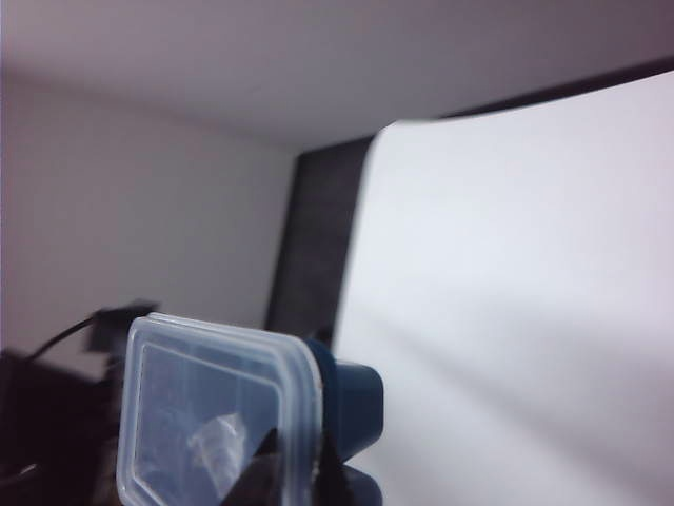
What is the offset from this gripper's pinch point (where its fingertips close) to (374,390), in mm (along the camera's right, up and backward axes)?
(18, -4, -46)

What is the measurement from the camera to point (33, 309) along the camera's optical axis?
2.258 metres

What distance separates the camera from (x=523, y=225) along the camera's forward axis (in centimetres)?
31.2

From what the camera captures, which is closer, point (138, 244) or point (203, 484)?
point (203, 484)

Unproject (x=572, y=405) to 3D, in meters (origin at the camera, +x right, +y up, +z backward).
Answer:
(0.122, -0.082, -0.256)

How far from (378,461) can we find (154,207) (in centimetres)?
228.8

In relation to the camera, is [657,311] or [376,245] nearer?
[657,311]

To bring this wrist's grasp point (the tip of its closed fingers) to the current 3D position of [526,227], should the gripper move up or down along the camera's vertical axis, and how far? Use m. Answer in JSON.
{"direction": "up", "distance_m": 0.053}

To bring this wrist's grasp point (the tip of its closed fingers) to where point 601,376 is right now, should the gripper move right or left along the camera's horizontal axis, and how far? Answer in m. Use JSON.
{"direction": "right", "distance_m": 0.140}

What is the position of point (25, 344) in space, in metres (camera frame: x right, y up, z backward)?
(-1.490, -0.435, -2.257)

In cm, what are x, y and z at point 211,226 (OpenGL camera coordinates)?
(-71.7, 13.8, -260.4)

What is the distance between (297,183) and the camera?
2.833m

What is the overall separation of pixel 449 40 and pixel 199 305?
80.76 inches

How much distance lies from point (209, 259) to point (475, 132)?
7.884ft

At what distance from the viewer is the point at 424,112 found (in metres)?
1.523

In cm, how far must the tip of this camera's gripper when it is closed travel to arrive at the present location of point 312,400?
1.0

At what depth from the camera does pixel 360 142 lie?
2055mm

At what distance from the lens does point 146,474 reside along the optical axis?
16.5cm

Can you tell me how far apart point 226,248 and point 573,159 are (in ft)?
8.230

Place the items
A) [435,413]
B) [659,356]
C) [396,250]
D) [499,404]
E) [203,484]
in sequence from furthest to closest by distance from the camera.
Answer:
[396,250]
[435,413]
[499,404]
[659,356]
[203,484]

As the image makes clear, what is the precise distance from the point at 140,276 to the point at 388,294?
226.8 cm

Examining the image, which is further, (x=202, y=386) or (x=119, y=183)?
(x=119, y=183)

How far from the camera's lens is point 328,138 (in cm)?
214.8

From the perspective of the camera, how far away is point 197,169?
2.527 m

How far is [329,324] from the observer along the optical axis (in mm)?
2019

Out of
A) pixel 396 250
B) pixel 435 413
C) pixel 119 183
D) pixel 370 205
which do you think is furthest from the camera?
pixel 119 183

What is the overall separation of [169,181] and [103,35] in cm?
120.7
